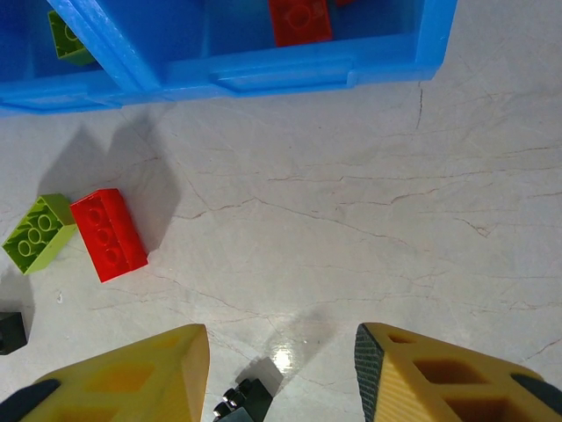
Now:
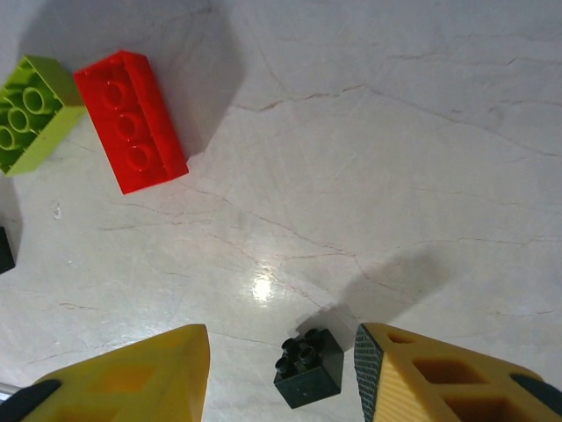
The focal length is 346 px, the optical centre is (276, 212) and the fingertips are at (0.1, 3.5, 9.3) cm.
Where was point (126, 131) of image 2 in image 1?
[103, 239]
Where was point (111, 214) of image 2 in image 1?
[97, 297]
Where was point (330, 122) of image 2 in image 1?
[237, 223]
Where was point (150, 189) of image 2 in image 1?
[121, 277]
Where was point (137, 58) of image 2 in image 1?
[110, 191]
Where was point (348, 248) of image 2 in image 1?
[262, 312]
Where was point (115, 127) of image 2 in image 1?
[95, 237]
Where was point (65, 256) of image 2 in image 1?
[64, 332]
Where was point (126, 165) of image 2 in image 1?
[103, 262]
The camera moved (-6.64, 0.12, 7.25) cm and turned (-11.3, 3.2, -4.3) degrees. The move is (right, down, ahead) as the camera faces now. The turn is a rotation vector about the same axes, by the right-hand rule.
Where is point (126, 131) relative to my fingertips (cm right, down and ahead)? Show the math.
Match in image 1: (103, 239)
Lens distortion: small
With the camera's turn undone = (103, 239) rotated by (11.3, -3.2, 4.3) degrees = (78, 156)
Disparity in x = 78 − 126 = -48 px
Pixels from centre = 78 − 276 = -198 px
Depth = (focal length × move right − pixels from centre × move ahead) ÷ disparity = (346 × (-6.64) − (-198) × 7.25) ÷ (-48) = (-2297.44 − (-1435.5)) ÷ (-48) = -861.94 ÷ (-48) = 18.0 cm
Right of the camera = (x − centre x) × depth ÷ focal length = (126 − 276) × 18.0 ÷ 346 = -7.8 cm
Down from the camera = (y − centre y) × depth ÷ focal length = (131 − 212) × 18.0 ÷ 346 = -4.2 cm
From the fingertips = (right, down, depth) − fingertips = (-7.8, -4.2, 18.0) − (0.1, 3.5, 9.3) = (-7.9, -7.7, 8.7) cm
Between the fingers? no
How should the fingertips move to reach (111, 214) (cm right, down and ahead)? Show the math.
Match in image 1: (97, 297)
Lens distortion: small
With the camera's turn undone = (97, 297) rotated by (11.3, -3.2, 4.3) degrees = (73, 214)
Disparity in x = 73 − 111 = -38 px
Pixels from centre = 73 − 276 = -203 px
Depth = (focal length × move right − pixels from centre × move ahead) ÷ disparity = (346 × (-6.64) − (-203) × 7.25) ÷ (-38) = (-2297.44 − (-1471.75)) ÷ (-38) = -825.69 ÷ (-38) = 21.7 cm
Right of the camera = (x − centre x) × depth ÷ focal length = (111 − 276) × 21.7 ÷ 346 = -10.3 cm
Down from the camera = (y − centre y) × depth ÷ focal length = (214 − 212) × 21.7 ÷ 346 = 0.1 cm
From the fingertips = (right, down, depth) − fingertips = (-10.3, 0.1, 21.7) − (0.1, 3.5, 9.3) = (-10.4, -3.4, 12.4) cm
Between the fingers? no
